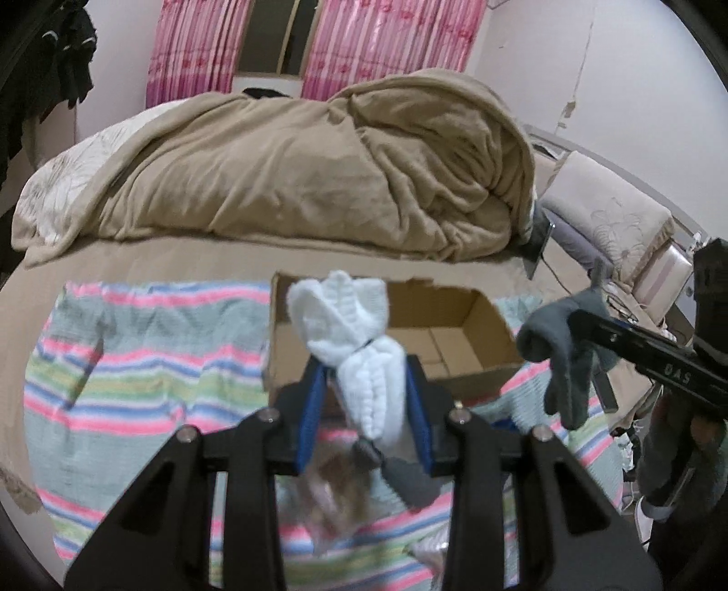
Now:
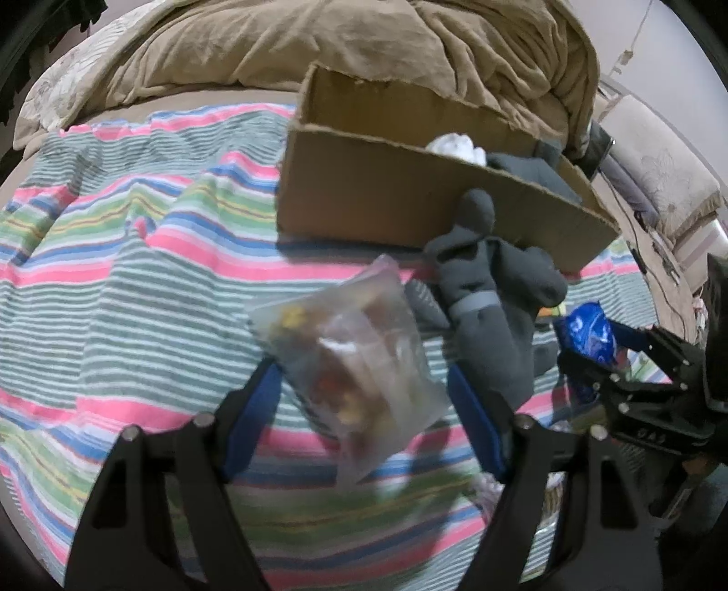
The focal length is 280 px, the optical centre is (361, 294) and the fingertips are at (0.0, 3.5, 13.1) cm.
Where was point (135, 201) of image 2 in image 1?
[165, 384]
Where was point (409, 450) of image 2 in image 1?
[363, 534]
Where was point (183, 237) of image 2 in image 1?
[213, 423]
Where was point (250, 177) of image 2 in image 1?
[243, 366]
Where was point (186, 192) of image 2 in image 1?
[203, 384]
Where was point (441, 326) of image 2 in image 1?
[377, 462]
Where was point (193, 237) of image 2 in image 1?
[218, 423]
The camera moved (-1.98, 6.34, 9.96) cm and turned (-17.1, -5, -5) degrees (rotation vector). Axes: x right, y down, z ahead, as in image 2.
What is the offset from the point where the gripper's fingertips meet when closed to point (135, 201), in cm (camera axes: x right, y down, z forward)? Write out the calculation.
In image 1: (165, 384)
Lens distortion: too large to triangulate
Depth by eye ≈ 12.9 cm
Right of the camera ≈ -14.7 cm
Down from the camera ≈ -6.0 cm
Offset = (right, down, depth) − fingertips = (-14.7, -6.0, 12.9) − (0.0, 3.5, 13.1) = (-14.7, -9.5, -0.2) cm
Between the fingers? no
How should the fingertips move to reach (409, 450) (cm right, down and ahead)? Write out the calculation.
In image 1: (363, 534)
Lens distortion: too large to triangulate
Depth by eye ≈ 12.2 cm
Right of the camera ≈ 2.4 cm
Down from the camera ≈ 7.8 cm
Offset = (right, down, depth) − fingertips = (2.4, 7.8, 12.2) − (0.0, 3.5, 13.1) = (2.4, 4.3, -0.9) cm
Between the fingers? no
